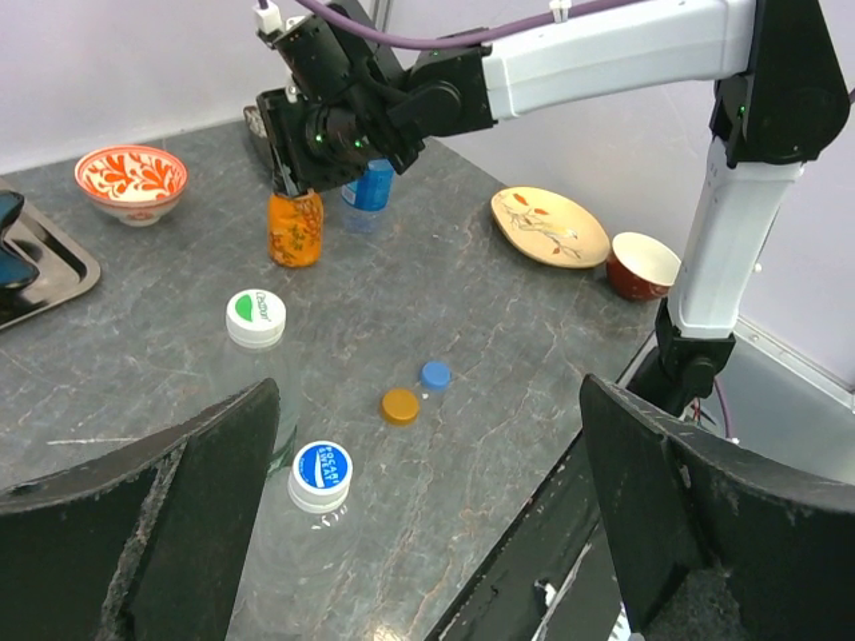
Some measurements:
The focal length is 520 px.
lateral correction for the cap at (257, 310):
left
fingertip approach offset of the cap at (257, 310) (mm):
111
